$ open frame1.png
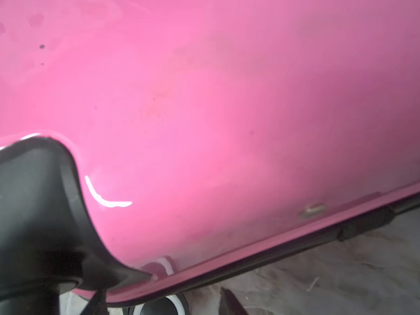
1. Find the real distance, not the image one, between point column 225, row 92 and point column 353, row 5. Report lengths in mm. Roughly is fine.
53
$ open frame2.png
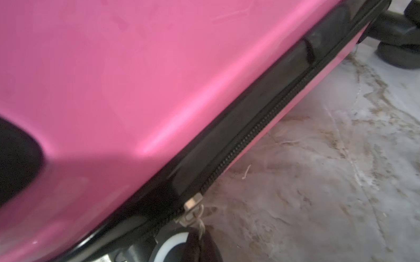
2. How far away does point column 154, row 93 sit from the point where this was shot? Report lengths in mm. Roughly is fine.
60
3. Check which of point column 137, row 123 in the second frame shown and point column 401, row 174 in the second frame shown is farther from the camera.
point column 401, row 174 in the second frame shown
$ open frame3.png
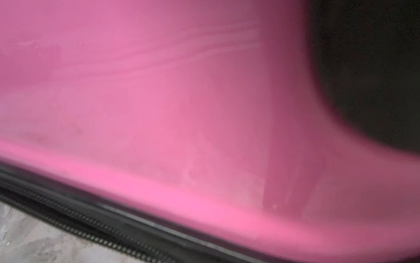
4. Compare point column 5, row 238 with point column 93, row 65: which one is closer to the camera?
point column 93, row 65
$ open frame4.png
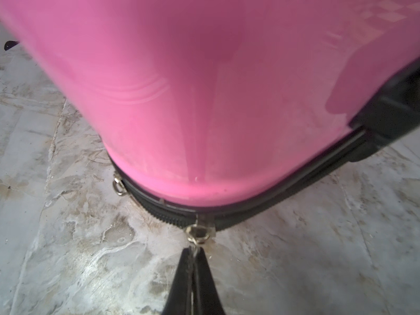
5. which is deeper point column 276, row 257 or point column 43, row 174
point column 43, row 174
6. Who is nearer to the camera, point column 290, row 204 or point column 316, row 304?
point column 316, row 304
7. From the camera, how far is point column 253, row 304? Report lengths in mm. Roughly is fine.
164
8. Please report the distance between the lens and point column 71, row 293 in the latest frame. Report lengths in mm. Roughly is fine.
167
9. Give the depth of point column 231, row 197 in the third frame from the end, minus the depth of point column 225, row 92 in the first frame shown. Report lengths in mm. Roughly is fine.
97
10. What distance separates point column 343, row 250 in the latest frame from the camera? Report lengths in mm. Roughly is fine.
183
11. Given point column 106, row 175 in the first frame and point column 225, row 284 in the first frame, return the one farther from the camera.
point column 225, row 284 in the first frame
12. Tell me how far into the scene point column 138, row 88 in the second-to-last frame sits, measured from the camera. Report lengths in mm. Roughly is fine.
68
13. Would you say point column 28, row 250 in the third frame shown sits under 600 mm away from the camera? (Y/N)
Y.
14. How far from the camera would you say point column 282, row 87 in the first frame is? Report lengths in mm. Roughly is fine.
88
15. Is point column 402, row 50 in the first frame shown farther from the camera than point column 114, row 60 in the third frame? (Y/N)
Y.
